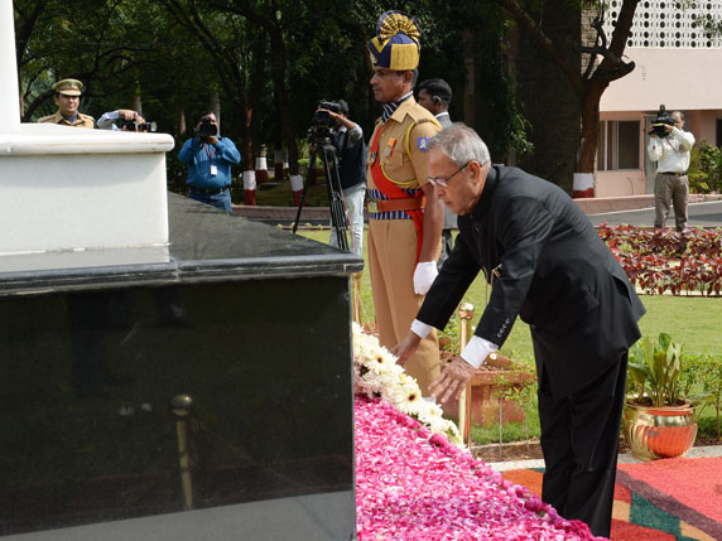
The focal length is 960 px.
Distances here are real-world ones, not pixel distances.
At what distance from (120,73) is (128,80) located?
2107 mm

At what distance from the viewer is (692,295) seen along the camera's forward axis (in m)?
9.94

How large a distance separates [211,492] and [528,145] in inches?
845

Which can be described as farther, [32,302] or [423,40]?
[423,40]

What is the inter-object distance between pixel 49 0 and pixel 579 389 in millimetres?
24105

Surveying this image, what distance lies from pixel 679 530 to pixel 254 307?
224 cm

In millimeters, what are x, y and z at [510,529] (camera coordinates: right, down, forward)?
(401, 693, 2563)

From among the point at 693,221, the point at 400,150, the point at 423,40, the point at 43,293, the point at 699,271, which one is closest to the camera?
the point at 43,293

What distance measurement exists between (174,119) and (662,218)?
30223mm

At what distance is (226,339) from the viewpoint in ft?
7.23

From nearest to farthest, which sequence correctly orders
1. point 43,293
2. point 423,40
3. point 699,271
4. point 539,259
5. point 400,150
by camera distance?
point 43,293 < point 539,259 < point 400,150 < point 699,271 < point 423,40

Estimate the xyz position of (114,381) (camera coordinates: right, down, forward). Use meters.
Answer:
(-0.55, 0.25, 2.13)

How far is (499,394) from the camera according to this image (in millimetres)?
4981

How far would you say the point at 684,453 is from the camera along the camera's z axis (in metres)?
4.70

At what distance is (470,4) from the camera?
2363cm

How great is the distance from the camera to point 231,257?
2.23m

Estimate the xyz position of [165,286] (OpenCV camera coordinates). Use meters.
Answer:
(-0.44, 0.04, 2.14)

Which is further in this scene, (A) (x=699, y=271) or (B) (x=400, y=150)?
(A) (x=699, y=271)

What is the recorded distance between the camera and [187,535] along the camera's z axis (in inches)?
88.5

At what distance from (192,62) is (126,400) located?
2726 centimetres

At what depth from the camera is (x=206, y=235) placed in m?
2.78

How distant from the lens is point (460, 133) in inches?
118

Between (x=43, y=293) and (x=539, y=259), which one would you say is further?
(x=539, y=259)
